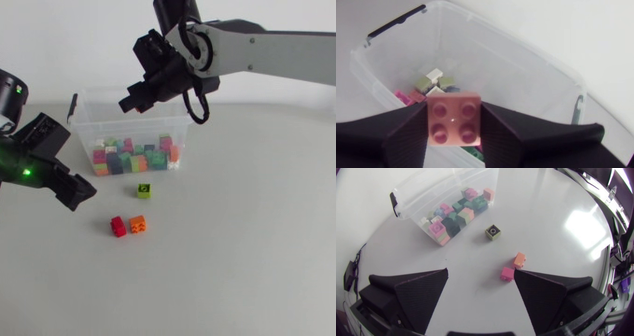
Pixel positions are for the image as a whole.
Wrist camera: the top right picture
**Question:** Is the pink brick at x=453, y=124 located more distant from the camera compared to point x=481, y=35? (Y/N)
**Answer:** N.

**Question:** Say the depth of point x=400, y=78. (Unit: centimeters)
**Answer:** Approx. 28.0 centimeters.

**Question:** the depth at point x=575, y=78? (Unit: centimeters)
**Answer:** Approx. 23.5 centimeters.

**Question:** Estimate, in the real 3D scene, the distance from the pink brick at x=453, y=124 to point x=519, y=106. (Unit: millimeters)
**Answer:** Approx. 245 millimeters.

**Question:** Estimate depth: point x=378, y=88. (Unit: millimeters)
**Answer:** Approx. 151 millimeters.

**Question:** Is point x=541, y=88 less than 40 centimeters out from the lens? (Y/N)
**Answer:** Y.

